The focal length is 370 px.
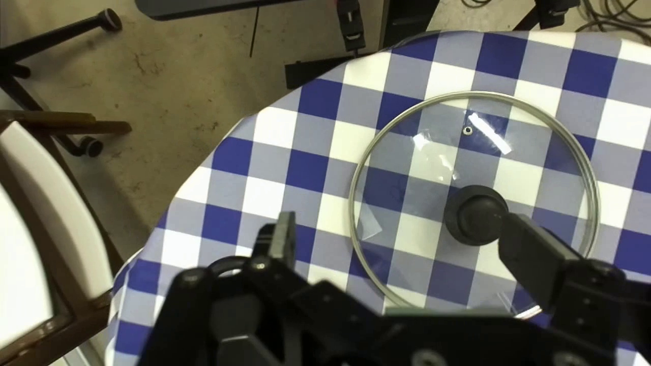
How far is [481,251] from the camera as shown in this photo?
402 mm

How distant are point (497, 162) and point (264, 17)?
0.99m

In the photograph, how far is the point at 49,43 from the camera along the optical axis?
45.44 inches

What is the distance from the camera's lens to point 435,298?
0.41 m

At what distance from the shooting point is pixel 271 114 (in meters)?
0.42

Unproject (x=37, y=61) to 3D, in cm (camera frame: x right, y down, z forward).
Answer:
(-98.5, -41.7, 127.8)

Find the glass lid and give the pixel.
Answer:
[468, 208]

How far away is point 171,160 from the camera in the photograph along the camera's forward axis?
4.070 feet

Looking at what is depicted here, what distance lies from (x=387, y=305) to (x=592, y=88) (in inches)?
12.18

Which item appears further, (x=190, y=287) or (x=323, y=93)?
(x=323, y=93)

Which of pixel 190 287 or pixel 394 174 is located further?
pixel 394 174

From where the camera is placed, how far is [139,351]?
18.00 inches

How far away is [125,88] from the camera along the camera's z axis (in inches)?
49.11

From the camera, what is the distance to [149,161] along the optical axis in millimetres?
1252

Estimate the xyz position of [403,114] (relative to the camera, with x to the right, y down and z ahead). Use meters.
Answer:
(0.083, -0.073, 0.397)

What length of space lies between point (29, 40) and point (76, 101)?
0.21 meters

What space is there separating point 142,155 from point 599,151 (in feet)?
4.11

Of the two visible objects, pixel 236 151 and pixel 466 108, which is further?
pixel 236 151
